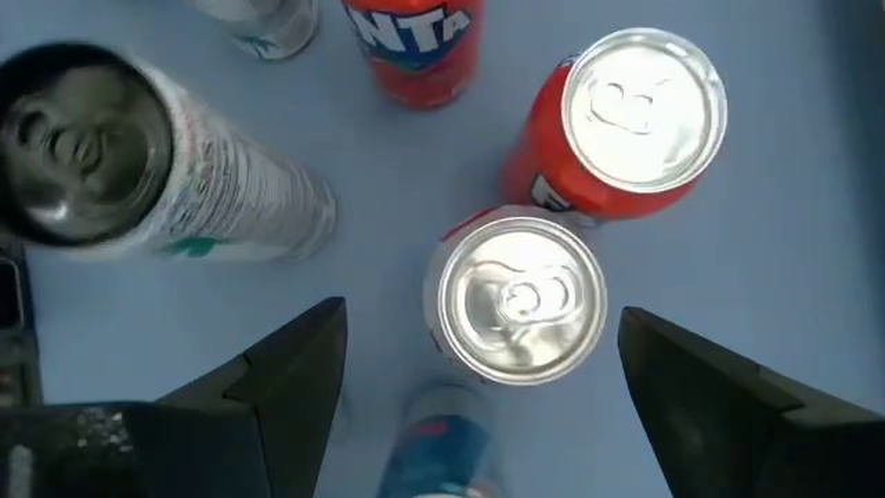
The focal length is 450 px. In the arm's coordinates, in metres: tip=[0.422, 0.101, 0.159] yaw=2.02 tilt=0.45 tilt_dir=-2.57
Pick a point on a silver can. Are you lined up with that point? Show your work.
Silver can: at (268, 25)
Where the gripper would land: (485, 319)
Error right in the image ≈ -0.110 m
Error up in the image ≈ 0.147 m
Image right, in the arm's axes = (cos(yaw), sin(yaw)) = (cos(2.02), sin(2.02)) = (-0.434, 0.901)
Image up, in the arm's axes = (-sin(yaw), cos(yaw)) = (-0.901, -0.434)
Move = error right × image right + error up × image up = -0.110 × (-0.434, 0.901) + 0.147 × (-0.901, -0.434) = (-0.085, -0.163) m
Goal = tip + move = (0.422, 0.101) + (-0.085, -0.163) = (0.337, -0.062) m
Length of the move = √((-0.085)² + (-0.163)²) = 0.184 m
Lined up (within 0.02 m)? 0.184 ≥ 0.02, so no
